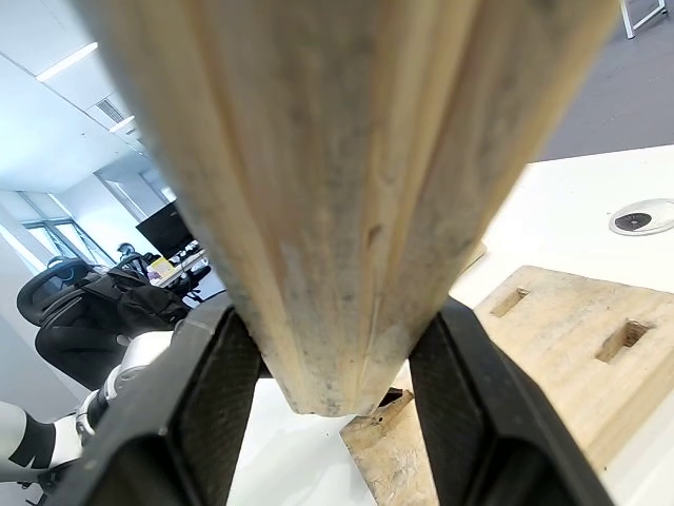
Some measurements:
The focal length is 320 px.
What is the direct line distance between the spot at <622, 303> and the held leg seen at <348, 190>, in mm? 264 millimeters
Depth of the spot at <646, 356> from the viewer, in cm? 18.6 centimeters
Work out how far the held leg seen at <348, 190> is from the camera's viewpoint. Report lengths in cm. 4.7 centimeters
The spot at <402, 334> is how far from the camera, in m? 0.074 meters
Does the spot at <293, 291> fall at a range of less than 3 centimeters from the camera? No
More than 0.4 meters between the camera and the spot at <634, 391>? No
